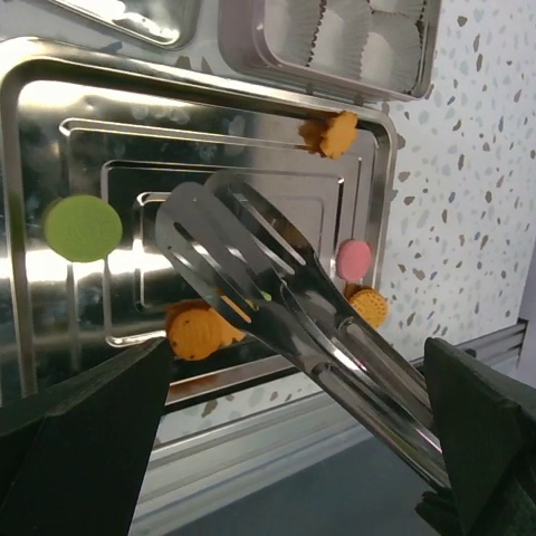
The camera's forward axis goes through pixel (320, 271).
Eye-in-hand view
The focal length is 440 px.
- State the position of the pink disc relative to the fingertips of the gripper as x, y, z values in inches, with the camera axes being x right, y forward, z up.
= 1.7, 12.0, 1.4
